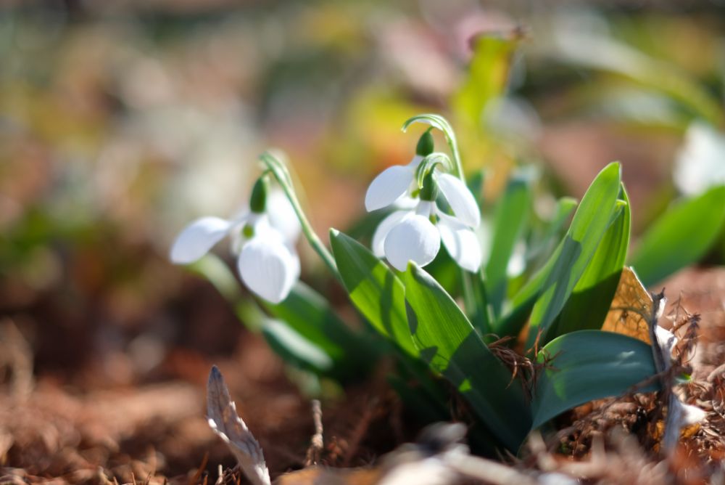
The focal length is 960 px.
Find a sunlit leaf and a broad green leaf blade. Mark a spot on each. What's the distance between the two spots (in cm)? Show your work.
Sunlit leaf: pixel (576, 250), depth ≈ 27.4 cm
Broad green leaf blade: pixel (464, 359), depth ≈ 28.0 cm
Difference in the image plane ≈ 4.5 cm
Depth difference = 28.0 - 27.4 = 0.6 cm
Total distance = sqrt(difference in the image plane^2 + depth difference^2) = sqrt(4.5^2 + 0.6^2) = 4.5 cm
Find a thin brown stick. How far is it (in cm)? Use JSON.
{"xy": [316, 436], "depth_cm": 29.9}
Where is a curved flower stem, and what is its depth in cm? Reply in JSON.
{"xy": [453, 145], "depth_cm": 28.3}
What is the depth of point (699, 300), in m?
0.361
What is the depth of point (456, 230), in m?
0.278
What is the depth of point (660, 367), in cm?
25.8
